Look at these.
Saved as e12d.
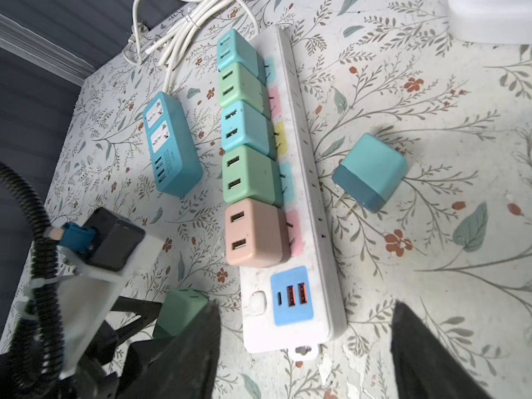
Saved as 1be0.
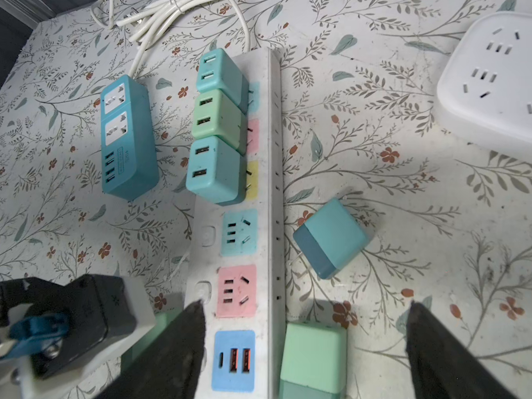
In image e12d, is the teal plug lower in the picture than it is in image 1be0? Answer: no
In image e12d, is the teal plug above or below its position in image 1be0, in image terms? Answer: above
